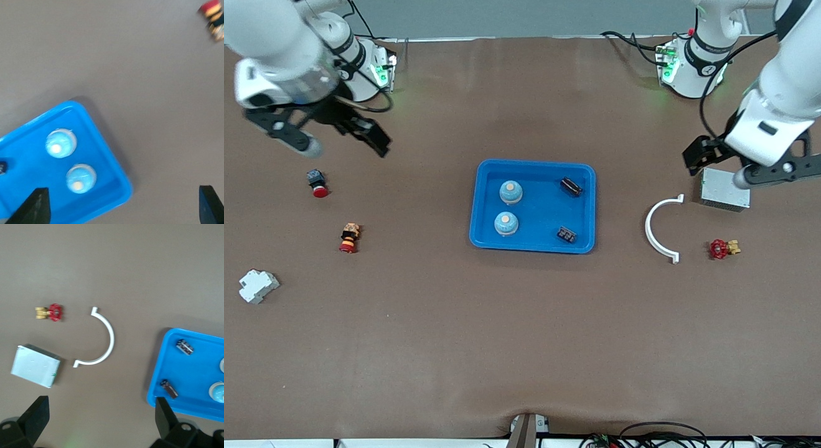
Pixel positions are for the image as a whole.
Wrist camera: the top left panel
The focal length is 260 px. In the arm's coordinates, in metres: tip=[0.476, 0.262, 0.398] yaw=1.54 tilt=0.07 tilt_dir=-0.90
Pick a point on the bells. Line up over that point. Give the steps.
Bells: at (60, 143)
Spot straight below the gripper: (144, 96)
Error right in the image ≈ -0.180 m
Error up in the image ≈ -0.094 m
Image right, in the arm's axes = (cos(yaw), sin(yaw)) = (cos(1.54), sin(1.54)) = (0.031, 1.000)
Image up, in the arm's axes = (-sin(yaw), cos(yaw)) = (-1.000, 0.031)
Move = error right × image right + error up × image up = -0.180 × (0.031, 1.000) + (-0.094) × (-1.000, 0.031) = (0.088, -0.183) m
Goal = tip + move = (0.476, 0.262) + (0.088, -0.183) = (0.564, 0.079) m
Distance to move = √(0.088² + (-0.183)²) = 0.203 m
Lined up already (within 0.02 m)? 0.203 ≥ 0.02, so no
